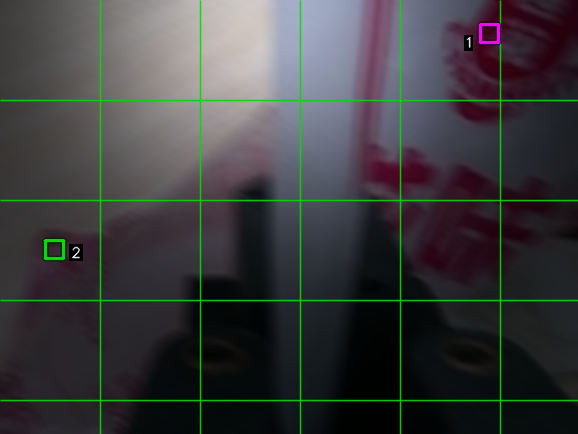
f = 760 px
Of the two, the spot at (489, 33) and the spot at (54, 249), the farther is the spot at (54, 249).
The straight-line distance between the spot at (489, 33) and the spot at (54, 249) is 14.8 cm.
